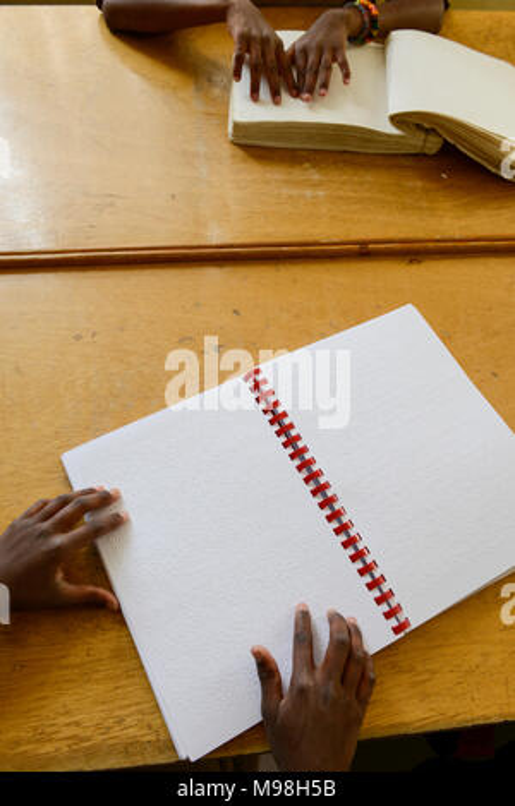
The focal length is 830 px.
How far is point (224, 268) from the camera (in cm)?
86.6
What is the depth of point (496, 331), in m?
0.846
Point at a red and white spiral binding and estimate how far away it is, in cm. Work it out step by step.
Position in the image: (327, 501)
Edge pixels: (251, 371), (402, 631)
Size in pixels = √((402 − 251)² + (631 − 371)²) = 301 px
Physical size ≈ 27.0 cm
Depth = focal length × physical size / size in pixels = 830 × 27.0 / 301 = 74.5 cm
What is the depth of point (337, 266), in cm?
87.5
